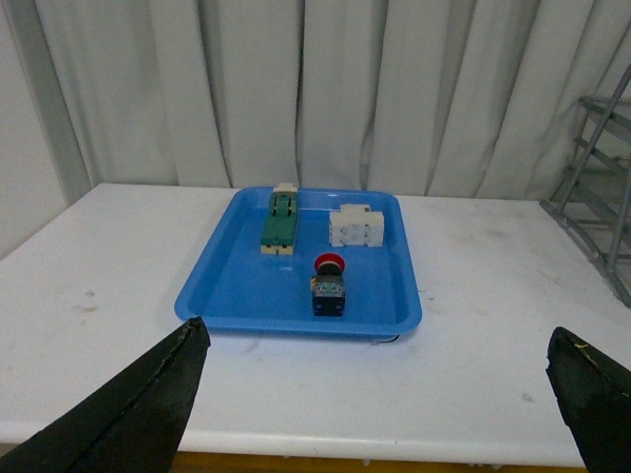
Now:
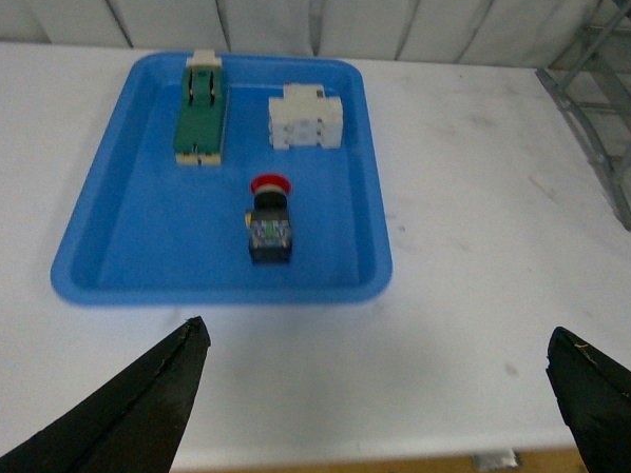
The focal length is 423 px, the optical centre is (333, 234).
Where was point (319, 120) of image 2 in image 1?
[366, 225]
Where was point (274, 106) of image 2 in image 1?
[334, 216]
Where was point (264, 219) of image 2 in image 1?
[325, 281]
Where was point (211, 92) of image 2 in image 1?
[289, 208]
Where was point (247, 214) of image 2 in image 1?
[312, 279]
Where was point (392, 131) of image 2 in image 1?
[422, 238]
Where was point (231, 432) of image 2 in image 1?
[294, 422]
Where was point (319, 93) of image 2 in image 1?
[366, 209]
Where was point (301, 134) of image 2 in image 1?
[352, 235]
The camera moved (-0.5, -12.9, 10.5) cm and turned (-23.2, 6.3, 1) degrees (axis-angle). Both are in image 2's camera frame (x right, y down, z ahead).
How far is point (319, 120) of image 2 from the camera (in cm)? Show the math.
In image 1: (366, 225)
Lens distortion: small
Without the rotation = (366, 225) rotated by (23.2, -6.3, -1) degrees = (318, 42)
Shift in y = 42 - 120 = -78 px
Pixels from centre = 42 - 234 = -192 px
Depth = (focal length * move down - pixels from centre * move ahead) / shift = (423 * (-12.9) - (-192) * 10.5) / (-78) = (-5456.7 - (-2016)) / (-78) = -3440.7 / (-78) = 44.1 cm
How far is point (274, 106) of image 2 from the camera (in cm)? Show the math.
In image 1: (334, 216)
Lens distortion: small
Without the rotation = (334, 216) rotated by (23.2, -6.3, -1) degrees = (282, 31)
Shift in y = 31 - 106 = -75 px
Pixels from centre = 31 - 234 = -203 px
Depth = (focal length * move down - pixels from centre * move ahead) / shift = (423 * (-12.9) - (-203) * 10.5) / (-75) = (-5456.7 - (-2131.5)) / (-75) = -3325.2 / (-75) = 44.3 cm
